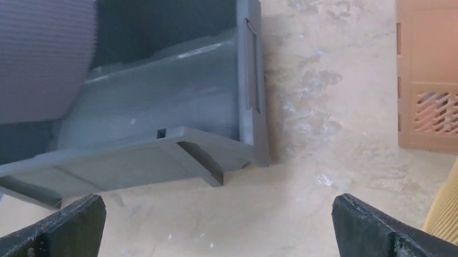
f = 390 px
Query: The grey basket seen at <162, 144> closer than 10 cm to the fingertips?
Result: no
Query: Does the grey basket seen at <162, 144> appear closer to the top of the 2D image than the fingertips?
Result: yes
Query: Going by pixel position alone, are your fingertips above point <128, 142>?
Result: no
